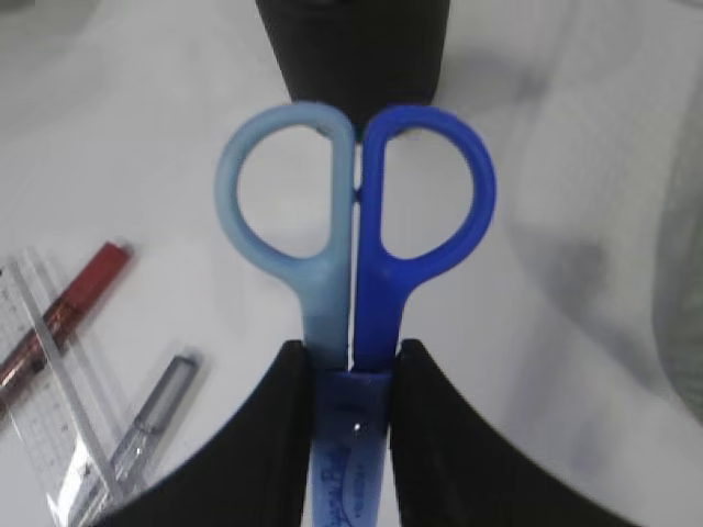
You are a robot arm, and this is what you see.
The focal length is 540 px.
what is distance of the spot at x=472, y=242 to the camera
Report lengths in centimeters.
~10.6 centimeters

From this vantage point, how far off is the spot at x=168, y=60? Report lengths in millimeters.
~293 millimeters

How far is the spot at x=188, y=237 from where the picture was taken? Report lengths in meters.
~0.270 meters

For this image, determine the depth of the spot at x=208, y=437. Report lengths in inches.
~9.7 inches

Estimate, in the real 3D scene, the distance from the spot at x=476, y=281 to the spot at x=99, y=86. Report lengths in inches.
~8.8 inches

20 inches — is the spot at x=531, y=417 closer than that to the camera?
yes

